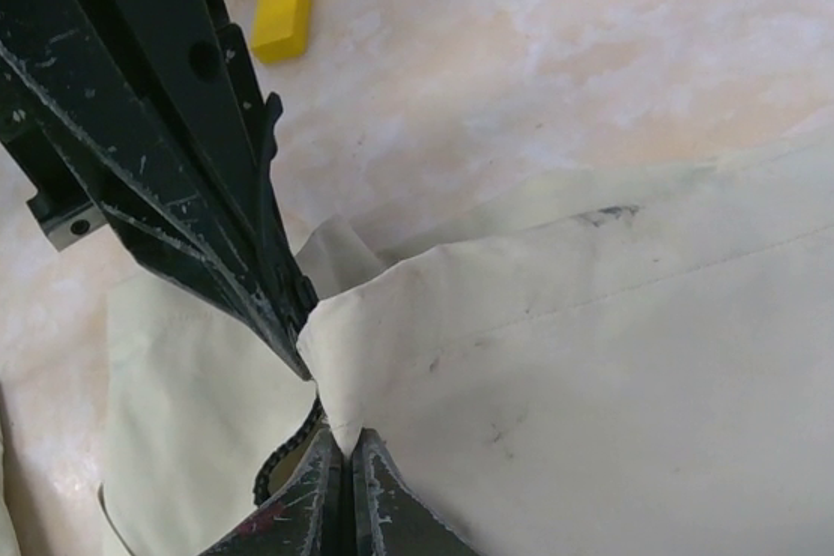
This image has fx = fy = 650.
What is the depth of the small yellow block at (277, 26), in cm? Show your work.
Physical size: about 2.8 cm
Endpoints: (253, 24), (308, 29)
Apparent size = sqrt((308 - 253)^2 + (29 - 24)^2) = 55 px
Distance from the camera = focal length * physical size / apparent size = 650 * 2.8 / 55 = 33.1 cm
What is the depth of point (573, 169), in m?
0.241
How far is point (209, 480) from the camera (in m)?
0.254
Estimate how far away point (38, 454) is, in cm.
31.9
